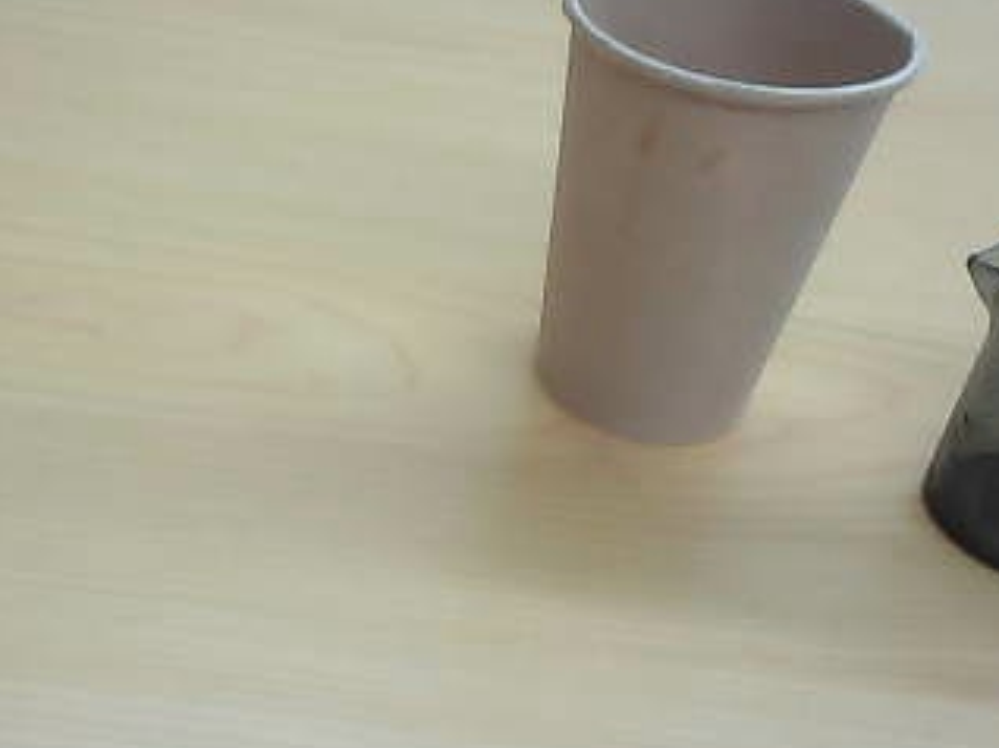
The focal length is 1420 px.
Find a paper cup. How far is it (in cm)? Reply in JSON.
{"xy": [724, 205], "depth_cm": 29.0}
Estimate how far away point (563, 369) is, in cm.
33.6
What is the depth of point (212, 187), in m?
0.40
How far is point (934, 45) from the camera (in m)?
0.56
